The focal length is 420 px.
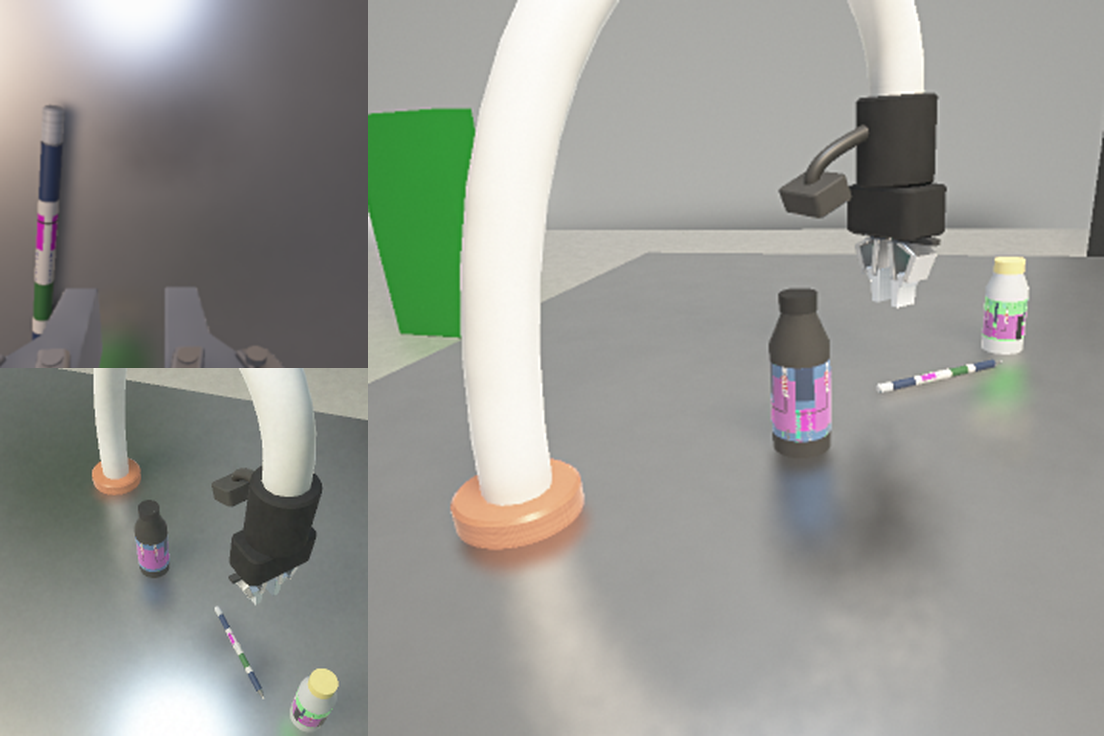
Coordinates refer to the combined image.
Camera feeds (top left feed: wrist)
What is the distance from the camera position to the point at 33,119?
0.579ft

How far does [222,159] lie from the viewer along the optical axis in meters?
0.185

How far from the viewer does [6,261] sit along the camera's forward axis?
200mm

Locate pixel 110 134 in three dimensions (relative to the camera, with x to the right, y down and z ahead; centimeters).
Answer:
(-3.1, -2.1, 17.9)

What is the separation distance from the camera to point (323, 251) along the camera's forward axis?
0.202 m

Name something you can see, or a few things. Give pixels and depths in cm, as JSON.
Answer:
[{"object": "pen", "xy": [48, 214], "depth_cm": 18.3}]

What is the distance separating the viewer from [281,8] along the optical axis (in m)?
0.163

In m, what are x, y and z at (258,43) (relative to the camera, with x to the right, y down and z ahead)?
(0.030, -0.055, 0.168)

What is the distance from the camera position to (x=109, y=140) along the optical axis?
0.180 metres

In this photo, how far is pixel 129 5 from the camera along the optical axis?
16.2 cm

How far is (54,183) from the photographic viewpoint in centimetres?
17.8
